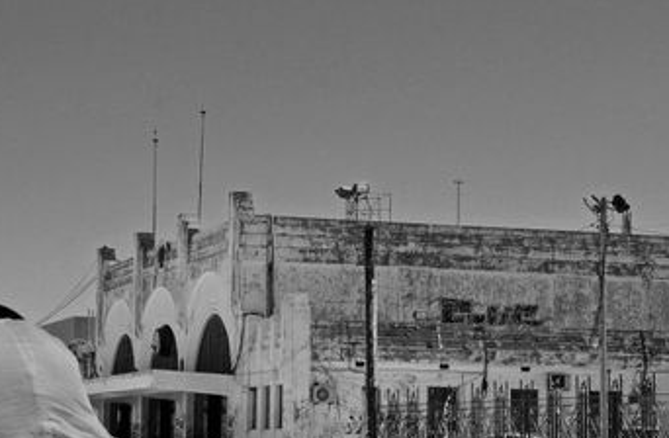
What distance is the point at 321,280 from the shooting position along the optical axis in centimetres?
4915

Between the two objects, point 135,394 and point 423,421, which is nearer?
point 423,421

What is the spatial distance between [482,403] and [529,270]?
15086 mm

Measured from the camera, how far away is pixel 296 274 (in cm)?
4880

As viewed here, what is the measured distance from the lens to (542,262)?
51.5 meters

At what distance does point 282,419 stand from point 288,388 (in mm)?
931

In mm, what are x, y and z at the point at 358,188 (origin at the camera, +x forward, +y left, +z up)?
(42243, -604, 748)

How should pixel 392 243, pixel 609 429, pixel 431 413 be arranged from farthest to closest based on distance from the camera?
pixel 392 243 → pixel 431 413 → pixel 609 429

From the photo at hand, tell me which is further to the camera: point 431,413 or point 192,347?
point 192,347

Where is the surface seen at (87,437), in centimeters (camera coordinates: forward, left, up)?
(900, 130, -114)

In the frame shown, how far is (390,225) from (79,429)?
134ft

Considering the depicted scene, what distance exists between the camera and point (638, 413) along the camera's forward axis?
102 ft

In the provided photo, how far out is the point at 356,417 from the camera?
4336cm

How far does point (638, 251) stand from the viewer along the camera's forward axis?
172ft

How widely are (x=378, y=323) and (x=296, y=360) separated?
3283 millimetres

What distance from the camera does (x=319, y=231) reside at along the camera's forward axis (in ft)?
162

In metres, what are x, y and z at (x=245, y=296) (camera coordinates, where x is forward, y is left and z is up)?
(48.25, 2.51, -2.18)

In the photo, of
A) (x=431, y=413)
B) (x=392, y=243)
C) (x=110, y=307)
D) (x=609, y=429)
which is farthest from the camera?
(x=110, y=307)

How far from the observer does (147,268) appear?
56.5 meters

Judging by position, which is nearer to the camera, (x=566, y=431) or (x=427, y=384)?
(x=566, y=431)

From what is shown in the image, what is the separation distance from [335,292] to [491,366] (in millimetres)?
6609

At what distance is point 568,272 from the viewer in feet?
170

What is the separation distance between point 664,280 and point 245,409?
1419 centimetres
